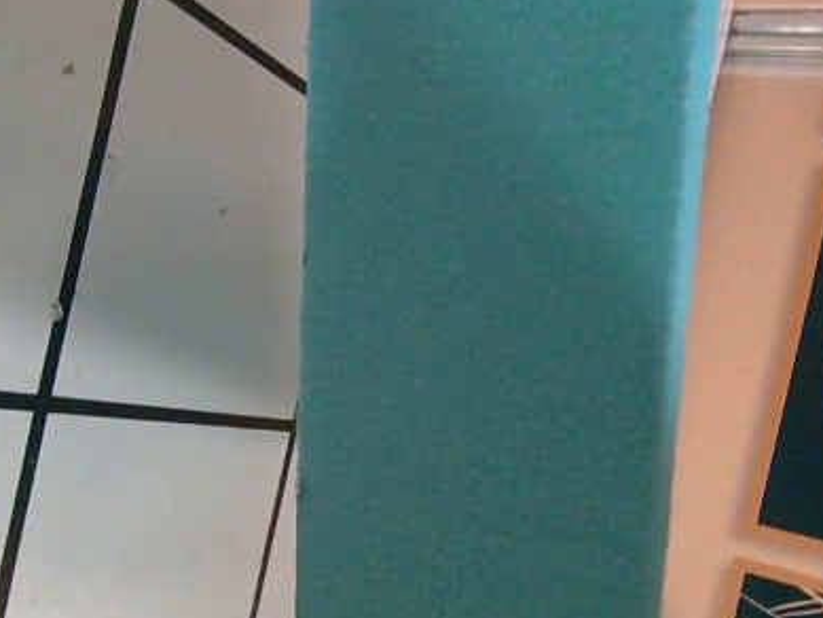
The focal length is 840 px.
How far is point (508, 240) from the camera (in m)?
0.061
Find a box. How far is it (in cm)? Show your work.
Pixel: (489, 417)
Edges: (301, 388), (677, 401)
Size in pixels = sqrt((677 - 301)**2 + (401 - 388)**2) = 376 px
Actual size ~ 2.8 cm
Distance from the camera = focal length * actual size / size in pixels = 840 * 2.8 / 376 = 6.3 cm
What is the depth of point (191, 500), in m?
0.240
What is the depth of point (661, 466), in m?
0.062
